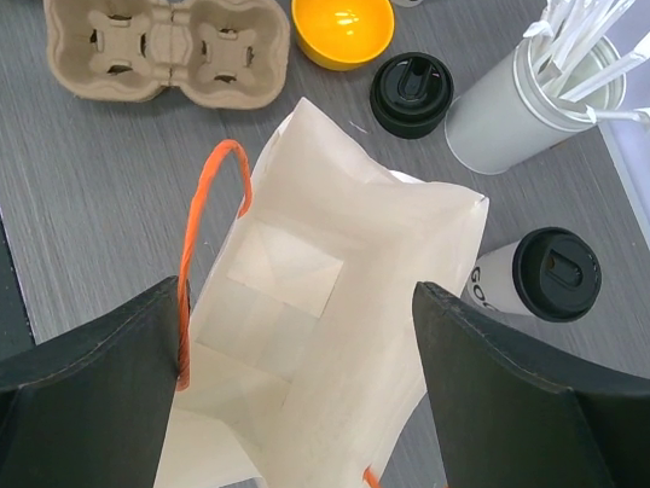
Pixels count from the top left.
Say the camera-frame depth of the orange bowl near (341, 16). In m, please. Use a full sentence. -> The orange bowl near (341, 16) appears at a camera distance of 0.526 m.
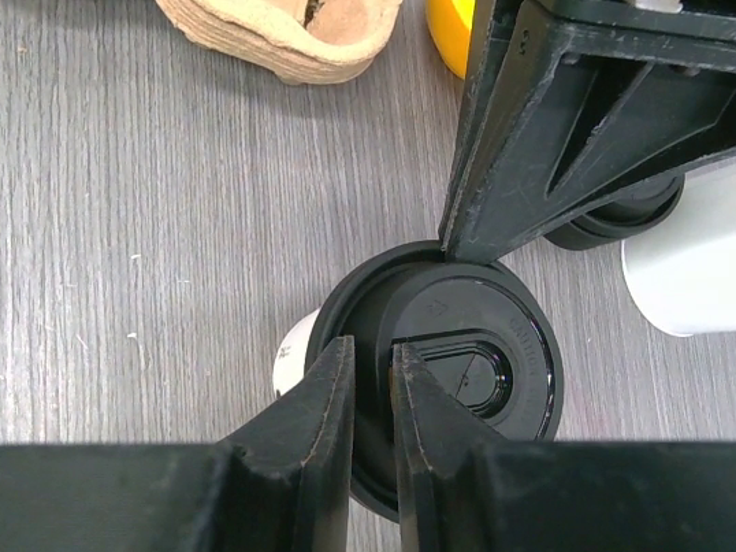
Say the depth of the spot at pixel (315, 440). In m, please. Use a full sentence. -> The spot at pixel (315, 440) appears at a camera distance of 0.081 m.
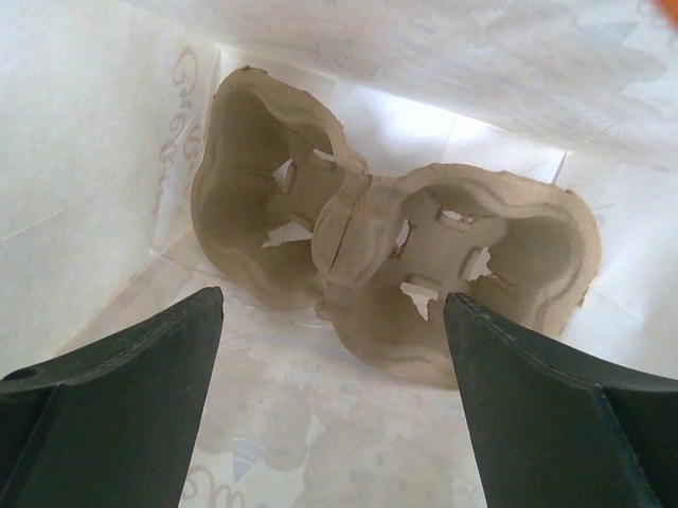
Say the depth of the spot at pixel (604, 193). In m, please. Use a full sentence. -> The spot at pixel (604, 193) appears at a camera distance of 0.255 m.
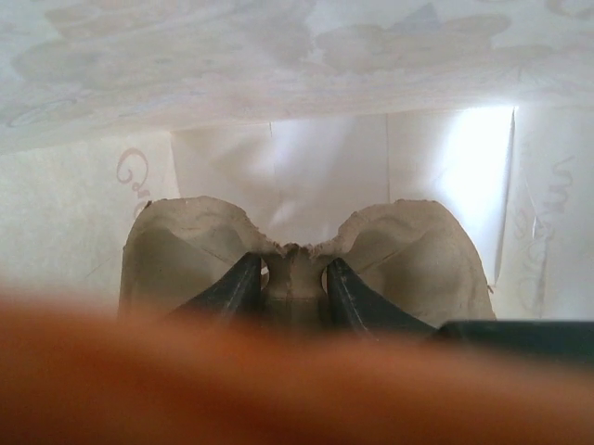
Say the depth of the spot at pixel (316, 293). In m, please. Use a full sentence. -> The spot at pixel (316, 293) appears at a camera distance of 0.132 m.
